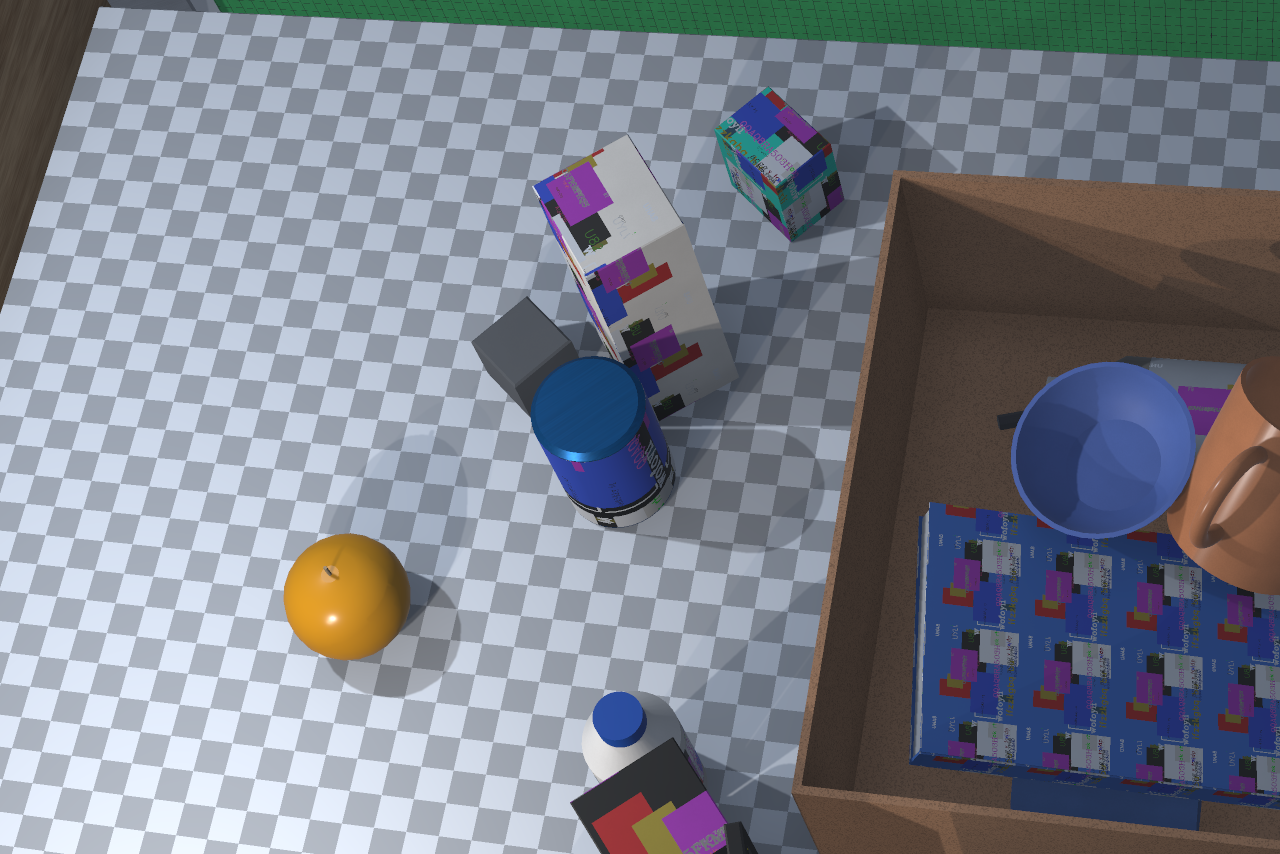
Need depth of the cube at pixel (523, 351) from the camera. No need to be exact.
6ft

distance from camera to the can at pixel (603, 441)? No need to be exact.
5ft

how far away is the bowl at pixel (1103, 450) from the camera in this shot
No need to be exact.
5ft

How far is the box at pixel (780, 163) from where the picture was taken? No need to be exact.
6ft

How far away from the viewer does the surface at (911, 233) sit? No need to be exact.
5ft

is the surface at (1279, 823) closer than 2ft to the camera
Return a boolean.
False

